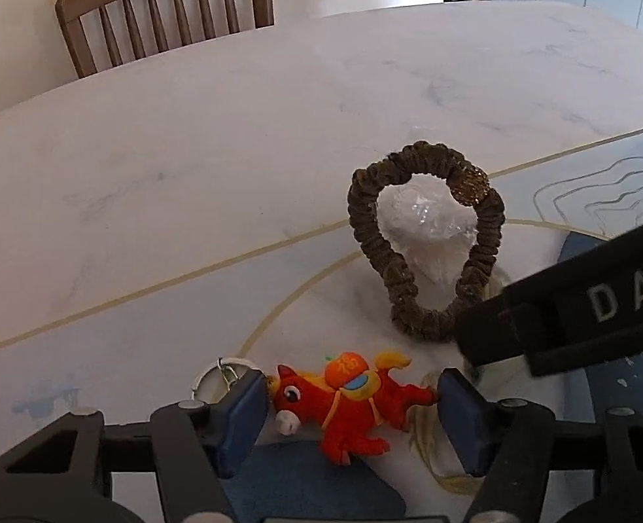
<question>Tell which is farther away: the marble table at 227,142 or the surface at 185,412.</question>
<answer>the marble table at 227,142</answer>
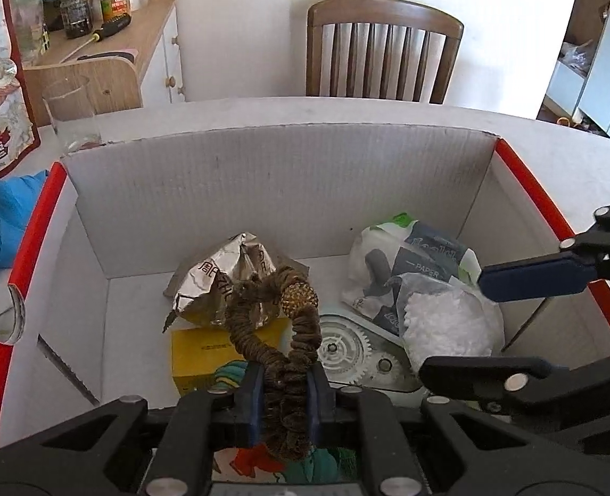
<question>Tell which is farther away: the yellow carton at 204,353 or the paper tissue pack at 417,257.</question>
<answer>the paper tissue pack</answer>
